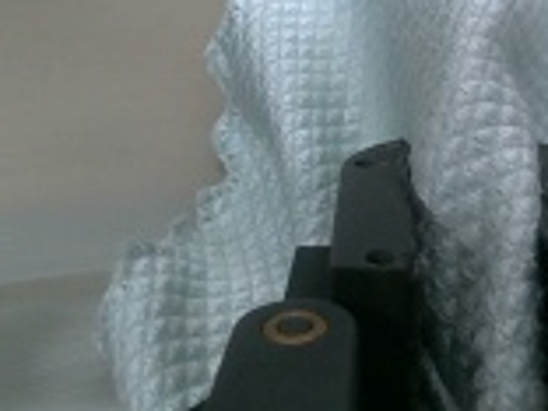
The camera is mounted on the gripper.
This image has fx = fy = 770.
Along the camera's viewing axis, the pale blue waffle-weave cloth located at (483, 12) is 9 centimetres out.
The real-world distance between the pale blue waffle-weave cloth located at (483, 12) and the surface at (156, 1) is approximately 8 centimetres.
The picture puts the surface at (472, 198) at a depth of 9 centimetres.
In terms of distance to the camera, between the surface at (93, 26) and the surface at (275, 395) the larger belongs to the surface at (93, 26).
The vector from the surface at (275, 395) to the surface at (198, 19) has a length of 10 centimetres.
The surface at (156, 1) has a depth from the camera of 16 centimetres.
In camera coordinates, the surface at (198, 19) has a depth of 15 centimetres.
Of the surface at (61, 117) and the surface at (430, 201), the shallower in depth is the surface at (430, 201).
